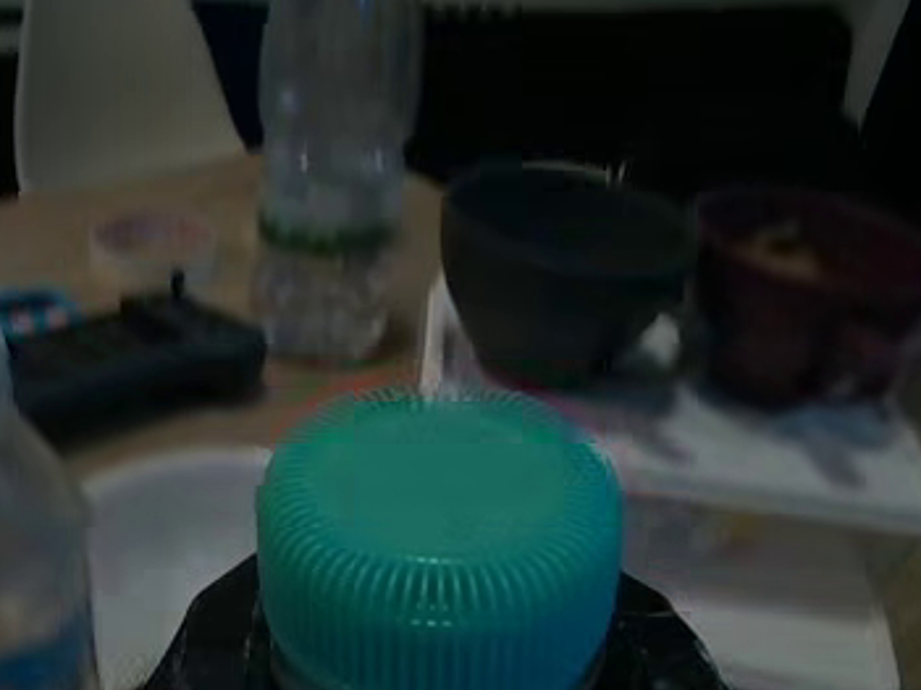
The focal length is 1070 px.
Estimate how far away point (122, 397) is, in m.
0.52
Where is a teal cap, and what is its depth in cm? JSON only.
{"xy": [439, 552], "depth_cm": 7.4}
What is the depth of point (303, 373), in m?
0.61
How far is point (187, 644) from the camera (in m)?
0.08
